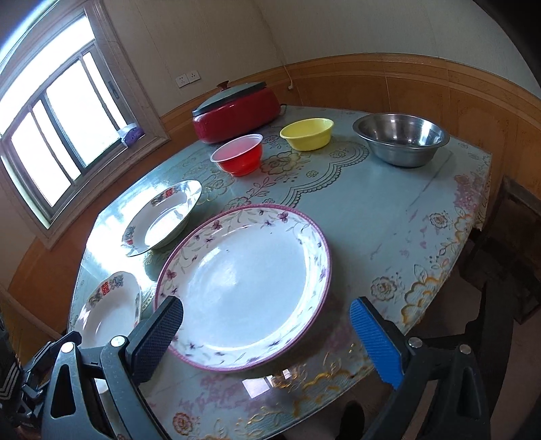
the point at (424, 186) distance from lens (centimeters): 22.9
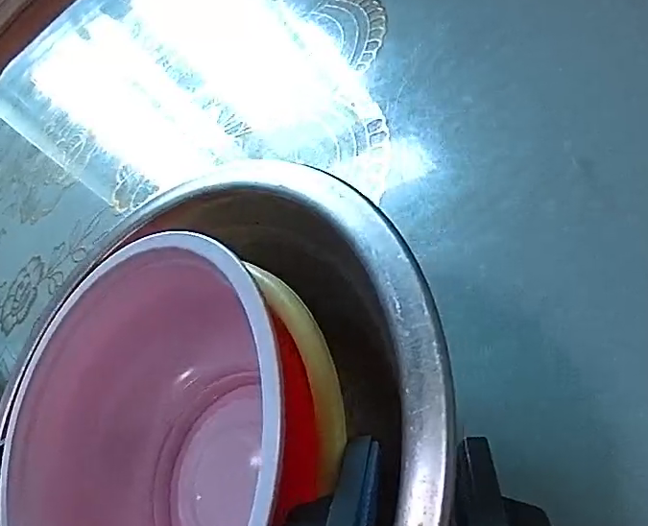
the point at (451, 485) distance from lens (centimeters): 9.3
